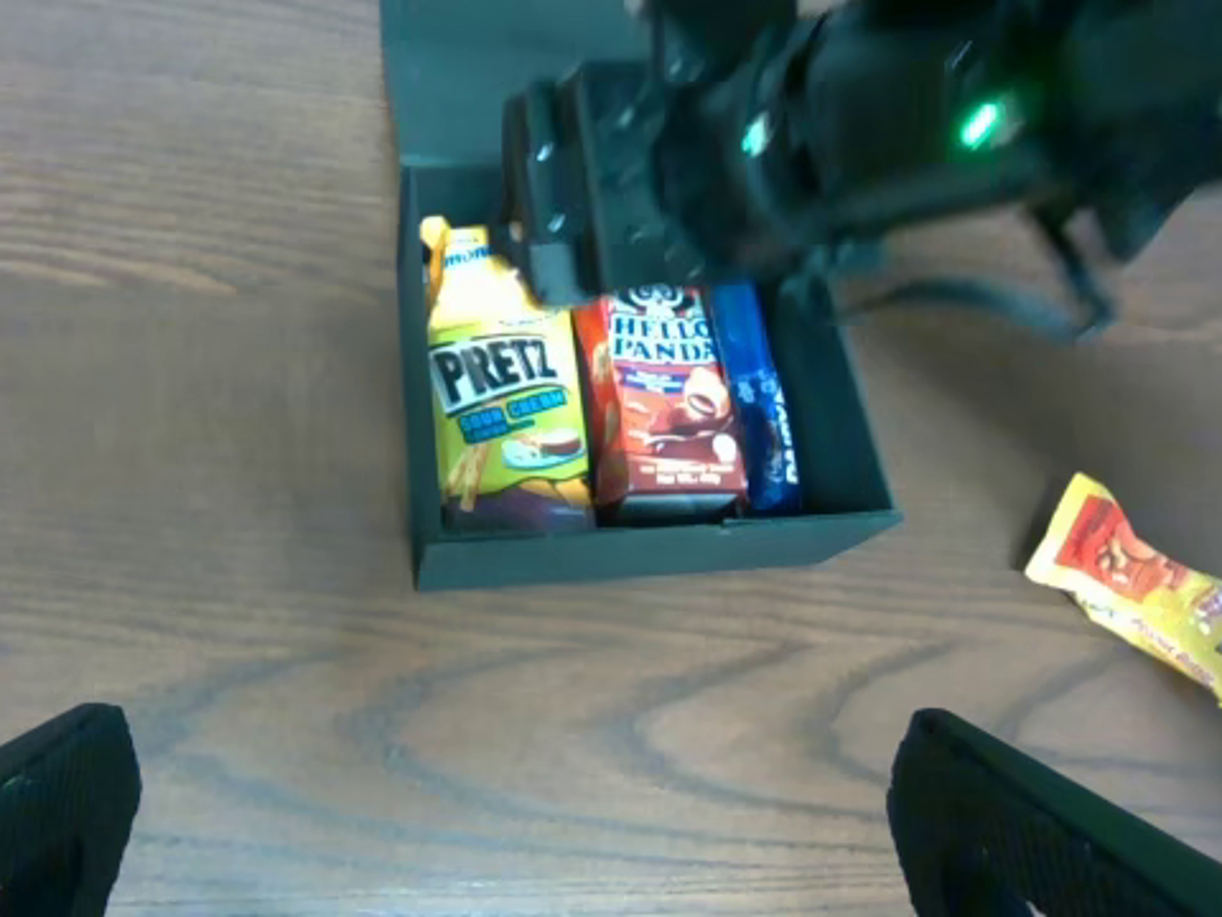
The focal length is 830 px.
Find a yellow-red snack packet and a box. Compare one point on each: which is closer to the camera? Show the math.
Yellow-red snack packet: at (1200, 622), depth ≈ 41.3 cm
Box: at (464, 49), depth ≈ 51.2 cm
Depths: 41.3 < 51.2
Closer to the camera: yellow-red snack packet
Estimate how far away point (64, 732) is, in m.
0.08
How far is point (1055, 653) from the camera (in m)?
0.42
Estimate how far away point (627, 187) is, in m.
0.24
